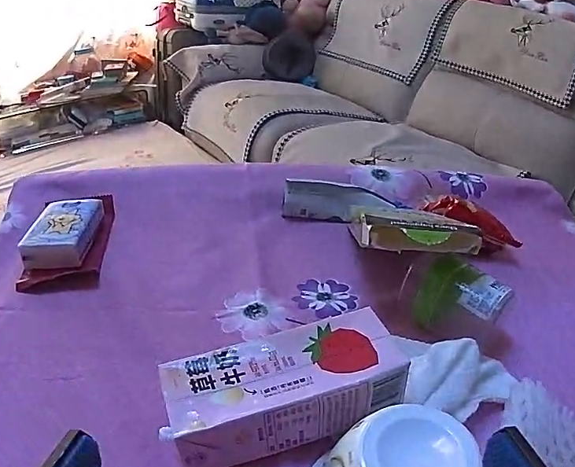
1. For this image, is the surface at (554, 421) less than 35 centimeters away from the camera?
yes
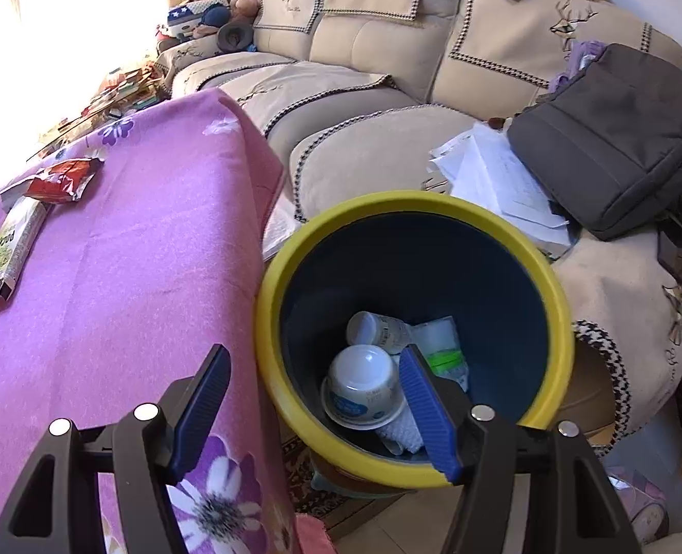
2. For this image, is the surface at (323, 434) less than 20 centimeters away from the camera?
yes
